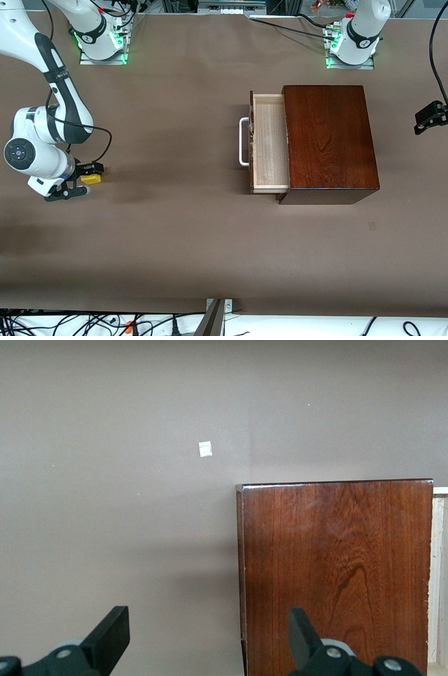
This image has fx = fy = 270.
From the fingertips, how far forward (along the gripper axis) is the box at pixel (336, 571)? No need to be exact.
Approximately 201 millimeters.
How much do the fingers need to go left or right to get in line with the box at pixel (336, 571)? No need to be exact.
160 millimeters right.
